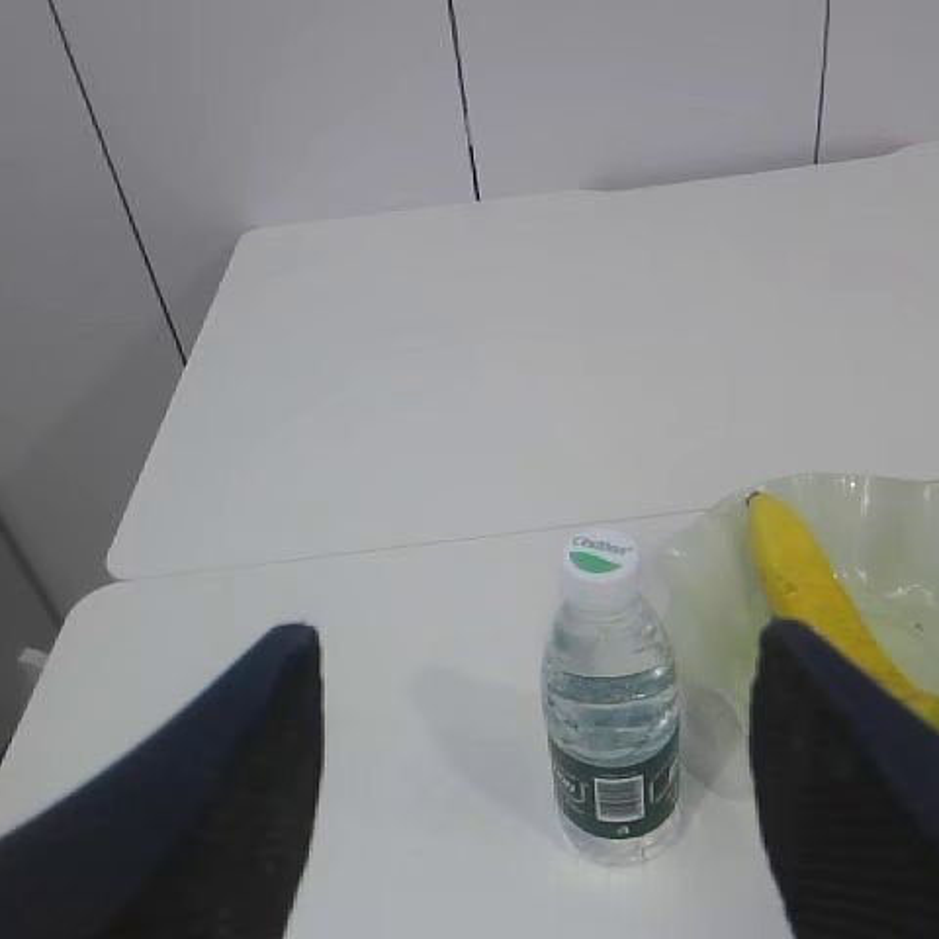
Operator: A robot computes the horizontal offset from the white cap near column 601, row 556 to the banana in image pixels, with x increasing rightward. Is that offset positive or negative?
Robot: Positive.
Operator: Nudging the banana sideways with fingers on its right side in the camera's view: toward the gripper or away from the gripper?
Robot: Toward the gripper.
